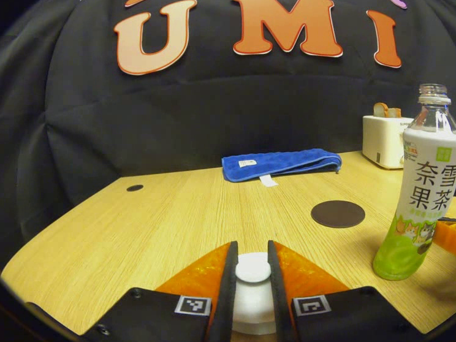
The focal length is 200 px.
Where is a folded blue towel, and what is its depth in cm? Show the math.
Pixel: (280, 163)
Edges: (223, 170), (340, 157)
Size in the image = √((340 − 223)² + (170 − 157)²) = 118 px
Physical size ≈ 35.2 cm
Depth = focal length × physical size ÷ size in the image = 200 × 35.2 ÷ 118 = 59.7 cm
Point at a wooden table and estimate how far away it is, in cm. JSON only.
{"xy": [151, 232], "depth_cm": 30.7}
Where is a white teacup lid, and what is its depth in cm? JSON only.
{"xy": [253, 272], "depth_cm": 10.6}
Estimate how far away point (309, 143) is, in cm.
64.3
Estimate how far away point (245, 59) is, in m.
0.519
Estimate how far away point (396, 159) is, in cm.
44.9
